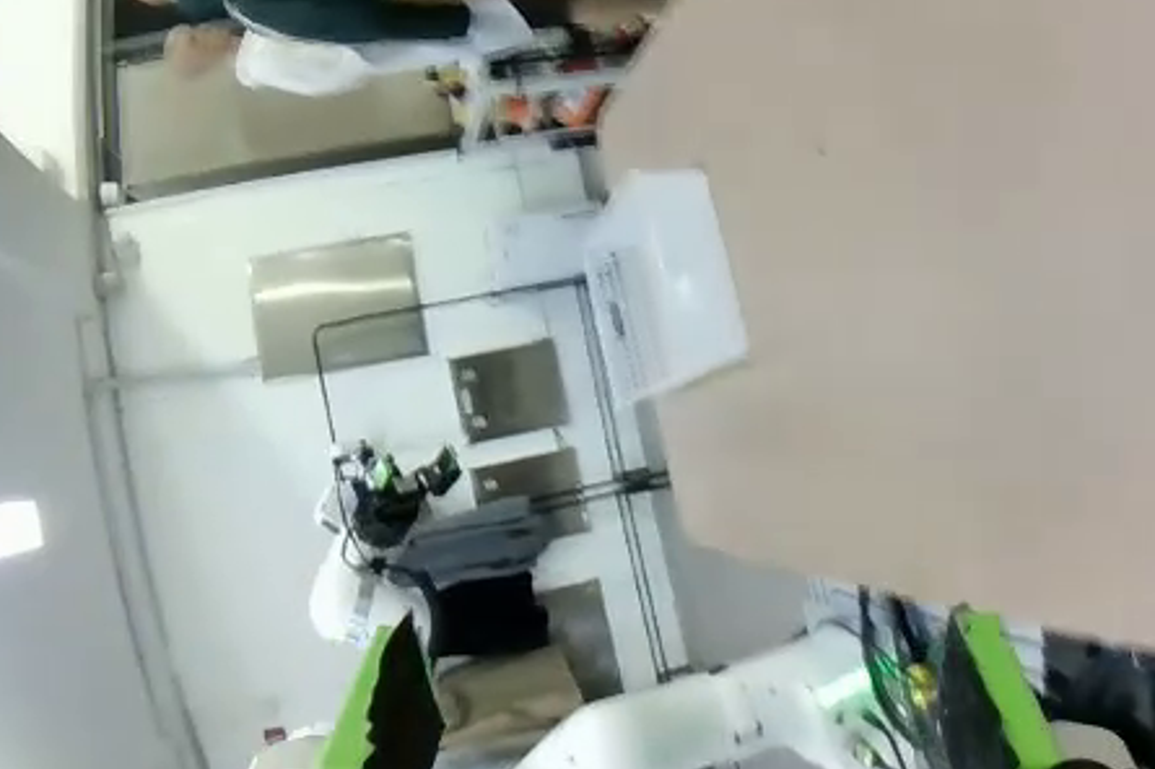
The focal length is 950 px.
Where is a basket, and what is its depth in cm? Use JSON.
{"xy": [670, 281], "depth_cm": 102.6}
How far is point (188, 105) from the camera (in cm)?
399.9
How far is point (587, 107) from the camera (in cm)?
345.1
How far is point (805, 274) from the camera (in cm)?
77.1
